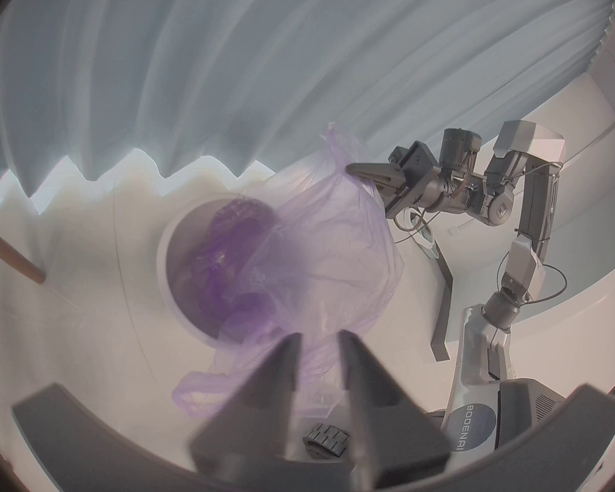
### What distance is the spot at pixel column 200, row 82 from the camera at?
239 millimeters

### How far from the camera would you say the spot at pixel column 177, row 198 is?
423 millimeters

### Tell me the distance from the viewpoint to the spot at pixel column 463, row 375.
223 millimeters

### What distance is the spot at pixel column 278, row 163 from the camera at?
608 millimeters

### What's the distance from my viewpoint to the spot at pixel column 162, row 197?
398 millimeters

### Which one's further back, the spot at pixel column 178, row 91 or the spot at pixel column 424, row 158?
The spot at pixel column 178, row 91

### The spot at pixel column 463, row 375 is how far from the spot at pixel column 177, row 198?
703 millimeters

